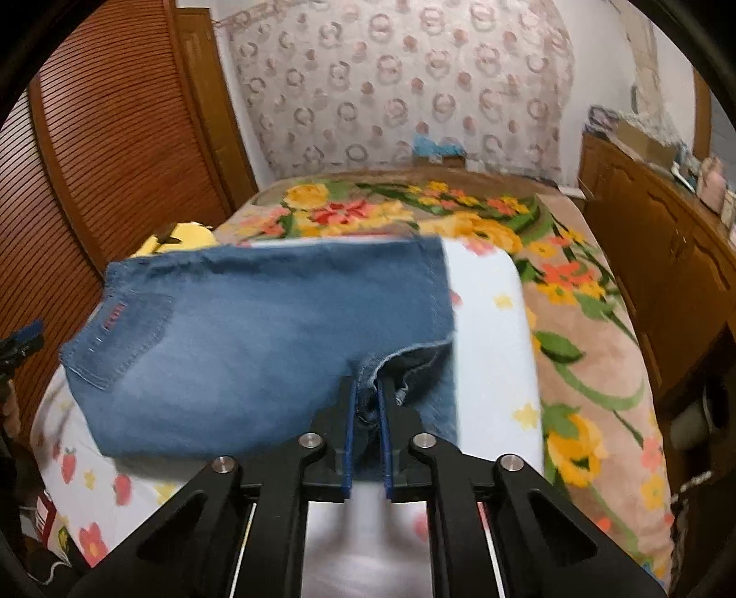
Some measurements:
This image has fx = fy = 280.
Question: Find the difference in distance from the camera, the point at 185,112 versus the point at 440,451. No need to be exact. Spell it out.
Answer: Eighty-two centimetres.

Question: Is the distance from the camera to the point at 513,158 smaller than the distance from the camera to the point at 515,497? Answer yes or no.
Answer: No.

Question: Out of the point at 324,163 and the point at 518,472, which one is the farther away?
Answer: The point at 324,163.

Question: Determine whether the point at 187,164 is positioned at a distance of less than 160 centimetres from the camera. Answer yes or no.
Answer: Yes.

